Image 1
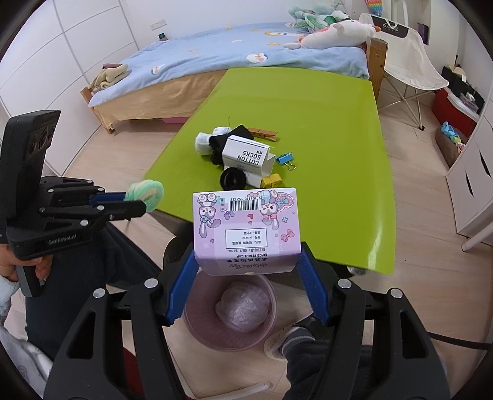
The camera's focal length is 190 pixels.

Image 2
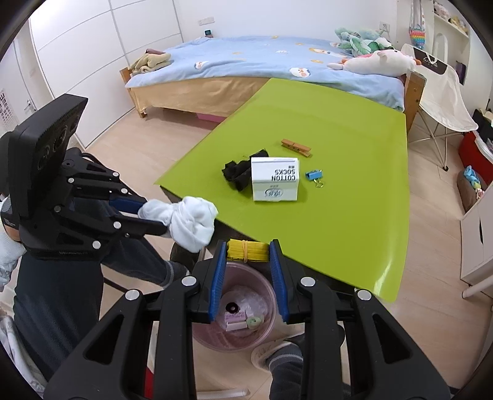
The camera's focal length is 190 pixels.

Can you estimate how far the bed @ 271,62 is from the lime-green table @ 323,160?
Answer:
Approximately 623 mm
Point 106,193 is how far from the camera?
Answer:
Approximately 153 mm
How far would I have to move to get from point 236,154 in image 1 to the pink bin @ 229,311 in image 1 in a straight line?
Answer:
Approximately 469 mm
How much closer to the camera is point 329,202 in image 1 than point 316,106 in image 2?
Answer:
202 mm
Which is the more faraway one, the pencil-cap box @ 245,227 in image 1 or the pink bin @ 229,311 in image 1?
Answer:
The pink bin
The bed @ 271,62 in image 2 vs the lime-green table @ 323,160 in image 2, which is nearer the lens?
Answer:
The lime-green table
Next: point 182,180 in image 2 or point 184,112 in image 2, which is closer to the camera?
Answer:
Point 182,180 in image 2
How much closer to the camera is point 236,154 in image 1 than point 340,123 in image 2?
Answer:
131 mm
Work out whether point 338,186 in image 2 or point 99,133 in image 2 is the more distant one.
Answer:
Point 99,133 in image 2
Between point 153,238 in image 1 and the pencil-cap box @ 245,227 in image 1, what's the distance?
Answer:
Approximately 741 mm
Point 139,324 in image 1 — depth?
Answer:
Approximately 50 mm
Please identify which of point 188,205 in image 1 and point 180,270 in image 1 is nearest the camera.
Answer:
Point 180,270 in image 1
